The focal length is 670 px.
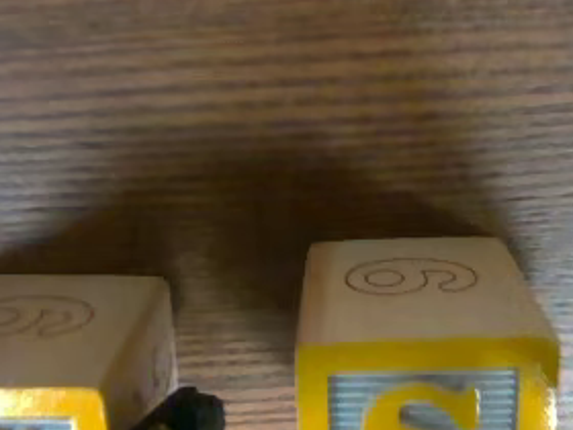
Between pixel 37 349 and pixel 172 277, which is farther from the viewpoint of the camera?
pixel 172 277

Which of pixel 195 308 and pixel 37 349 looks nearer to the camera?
pixel 37 349

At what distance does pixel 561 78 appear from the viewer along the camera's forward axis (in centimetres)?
9.3

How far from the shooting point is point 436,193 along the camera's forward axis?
0.10 metres

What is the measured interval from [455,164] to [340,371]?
38mm

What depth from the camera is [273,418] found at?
116mm

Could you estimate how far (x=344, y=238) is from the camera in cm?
10.4

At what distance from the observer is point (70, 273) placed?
0.363ft

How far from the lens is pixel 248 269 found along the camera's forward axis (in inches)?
4.24

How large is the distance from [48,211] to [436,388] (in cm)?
6.5

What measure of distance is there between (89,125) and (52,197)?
0.01m

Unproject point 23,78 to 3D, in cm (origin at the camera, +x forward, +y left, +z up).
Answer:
(10.2, 3.8, 2.0)

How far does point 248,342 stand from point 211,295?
1.0 cm

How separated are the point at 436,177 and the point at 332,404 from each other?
39 millimetres

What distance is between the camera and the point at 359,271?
93mm

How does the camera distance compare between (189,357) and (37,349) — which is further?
(189,357)

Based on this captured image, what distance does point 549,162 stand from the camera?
0.319 feet

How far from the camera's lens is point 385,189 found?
0.332 feet

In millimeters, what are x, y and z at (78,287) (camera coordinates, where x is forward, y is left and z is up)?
(105, 31, -11)

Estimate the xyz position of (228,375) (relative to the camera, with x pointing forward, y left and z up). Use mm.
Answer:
(114, 9, -27)

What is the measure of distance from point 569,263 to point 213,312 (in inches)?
2.28
